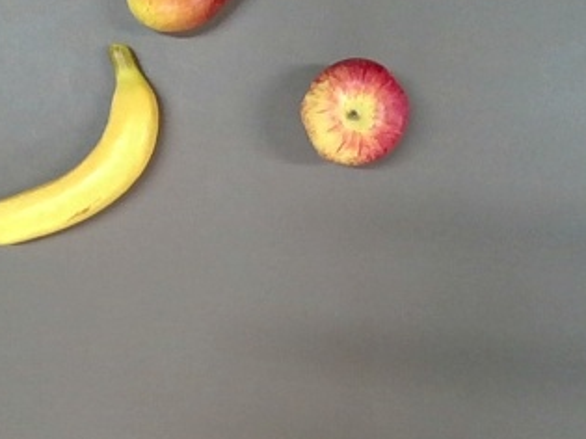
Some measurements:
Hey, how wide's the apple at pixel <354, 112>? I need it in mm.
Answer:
71 mm
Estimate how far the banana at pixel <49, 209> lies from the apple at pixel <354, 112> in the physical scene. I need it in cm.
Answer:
23.8 cm
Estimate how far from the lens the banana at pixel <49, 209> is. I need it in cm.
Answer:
55.2 cm
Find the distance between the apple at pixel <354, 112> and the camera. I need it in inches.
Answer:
19.6 in
